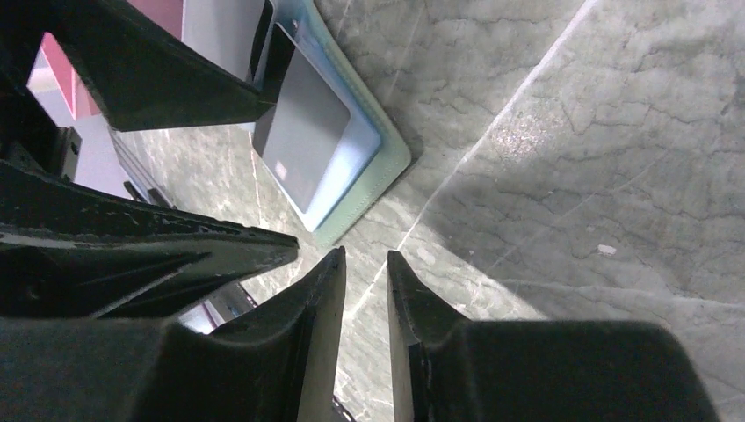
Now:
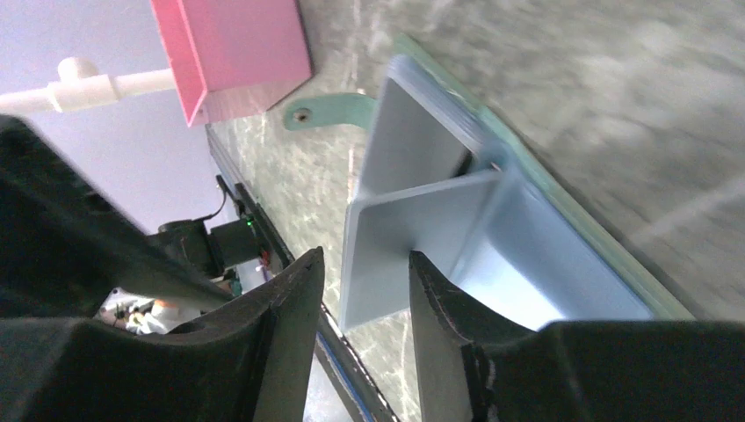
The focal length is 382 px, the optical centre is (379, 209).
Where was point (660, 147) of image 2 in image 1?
[487, 40]
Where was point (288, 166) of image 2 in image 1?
[195, 155]
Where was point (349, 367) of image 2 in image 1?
hidden
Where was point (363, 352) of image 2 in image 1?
hidden
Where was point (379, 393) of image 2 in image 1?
hidden
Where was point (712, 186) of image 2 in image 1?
[529, 66]
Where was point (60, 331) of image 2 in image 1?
on the gripper
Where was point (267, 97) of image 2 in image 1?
hidden
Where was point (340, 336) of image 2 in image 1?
hidden
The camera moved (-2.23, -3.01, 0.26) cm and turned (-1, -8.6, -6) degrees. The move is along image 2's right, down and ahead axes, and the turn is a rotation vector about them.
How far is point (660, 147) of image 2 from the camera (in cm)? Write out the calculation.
In image 1: (487, 40)
Lens distortion: small
Corrected for the turn = (487, 40) rotated by (1, 8.6, 6) degrees = (572, 38)
Disparity in y = 38 - 147 = -109 px
Pixels from centre = 38 - 209 = -171 px
Depth = (focal length * move down - pixels from centre * move ahead) / disparity = (382 * (-3.01) - (-171) * 0.26) / (-109) = (-1149.82 - (-44.46)) / (-109) = -1105.36 / (-109) = 10.1 cm
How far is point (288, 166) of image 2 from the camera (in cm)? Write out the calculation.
In image 1: (195, 155)
Lens distortion: small
Corrected for the turn = (195, 155) rotated by (1, 8.6, 6) degrees = (267, 136)
Disparity in y = 136 - 166 = -30 px
Pixels from centre = 136 - 209 = -73 px
Depth = (focal length * move down - pixels from centre * move ahead) / disparity = (382 * (-3.01) - (-73) * 0.26) / (-30) = (-1149.82 - (-18.98)) / (-30) = -1130.84 / (-30) = 37.7 cm
